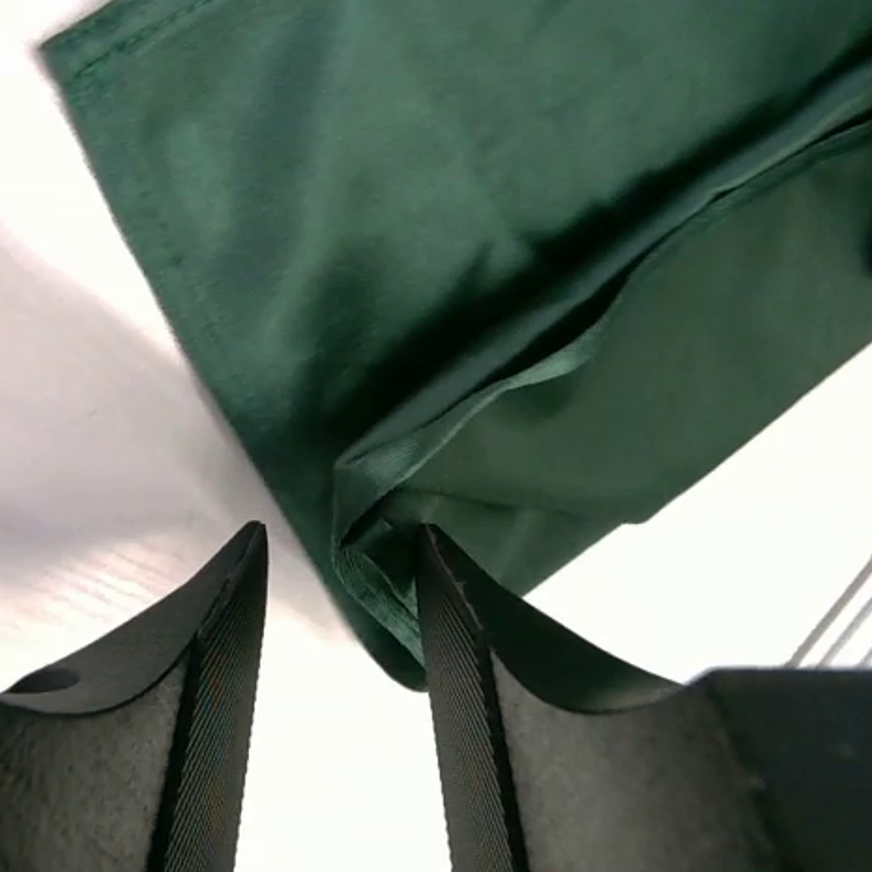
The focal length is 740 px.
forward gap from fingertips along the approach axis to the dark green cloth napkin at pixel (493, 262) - 61 mm
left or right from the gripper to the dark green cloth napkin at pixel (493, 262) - right
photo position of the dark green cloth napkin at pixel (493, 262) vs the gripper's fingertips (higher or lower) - higher
